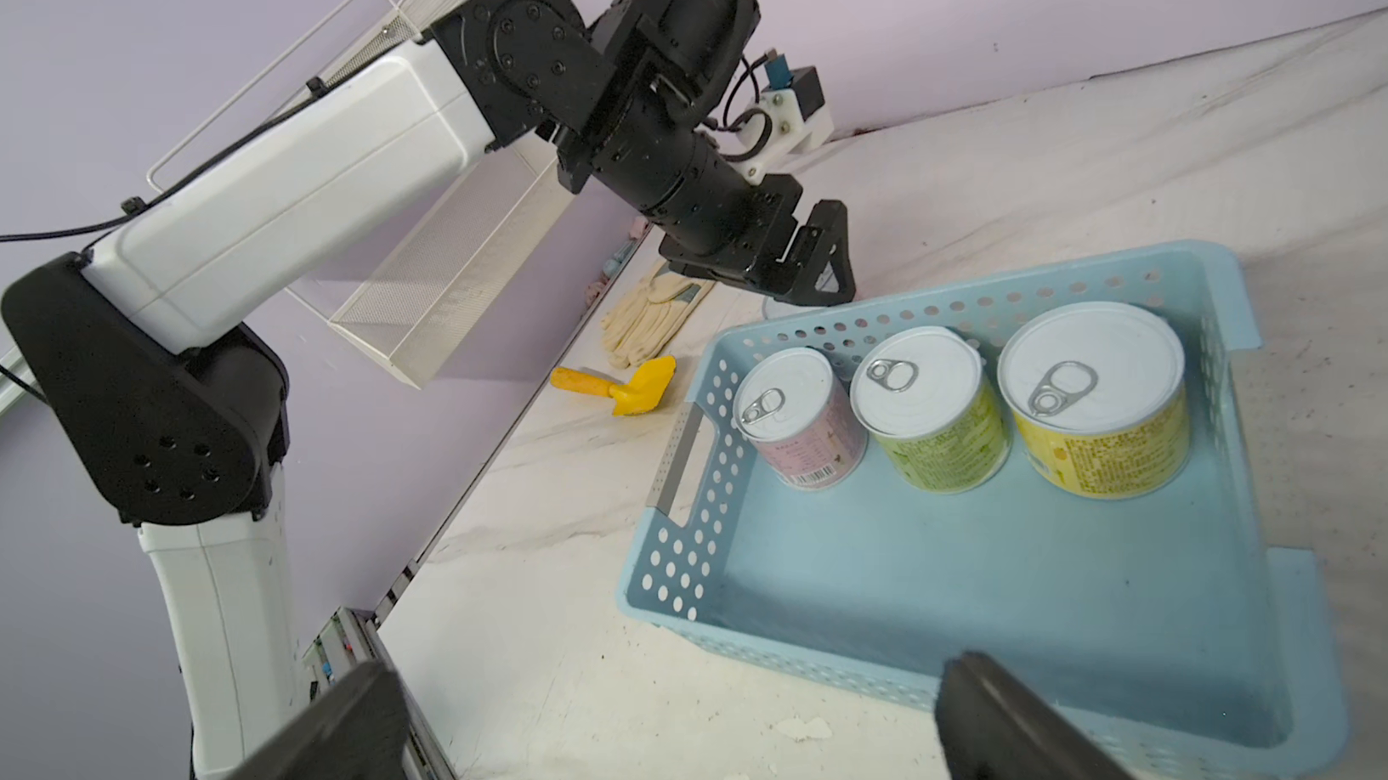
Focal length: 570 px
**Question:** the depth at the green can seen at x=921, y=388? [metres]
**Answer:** 0.334 m.

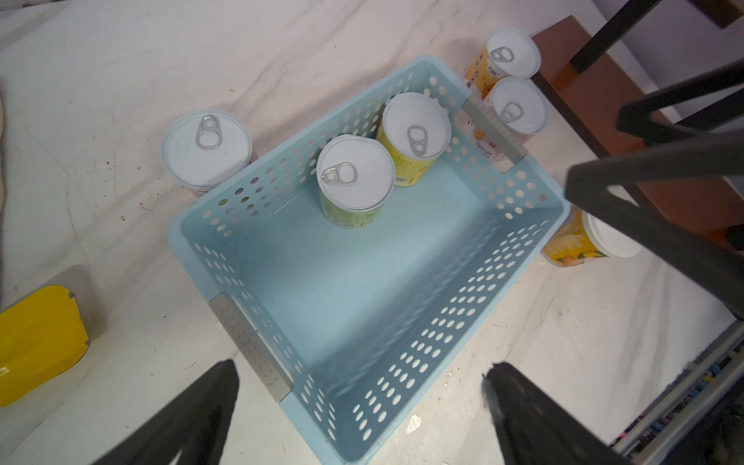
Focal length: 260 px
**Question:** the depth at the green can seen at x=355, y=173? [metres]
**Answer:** 0.247 m.

